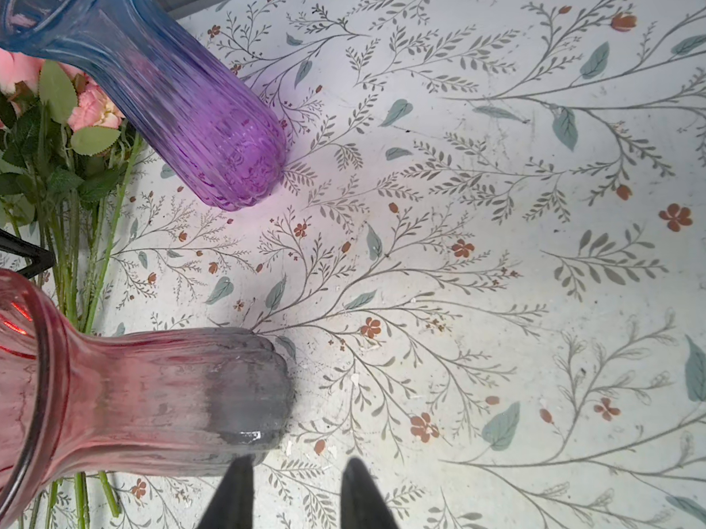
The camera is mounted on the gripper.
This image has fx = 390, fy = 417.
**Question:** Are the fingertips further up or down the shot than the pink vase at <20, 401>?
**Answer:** Down.

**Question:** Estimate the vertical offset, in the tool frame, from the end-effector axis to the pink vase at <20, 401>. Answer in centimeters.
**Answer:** Down by 5.8 centimeters.

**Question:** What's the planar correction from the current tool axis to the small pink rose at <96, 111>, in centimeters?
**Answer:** Left by 20.6 centimeters and up by 3.4 centimeters.

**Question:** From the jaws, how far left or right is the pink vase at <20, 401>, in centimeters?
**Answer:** Left by 13.5 centimeters.

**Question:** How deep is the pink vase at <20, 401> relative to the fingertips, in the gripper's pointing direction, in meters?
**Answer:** ~0.082 meters.

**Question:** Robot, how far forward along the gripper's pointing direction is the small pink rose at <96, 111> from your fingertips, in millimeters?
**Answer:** ~372 millimeters.

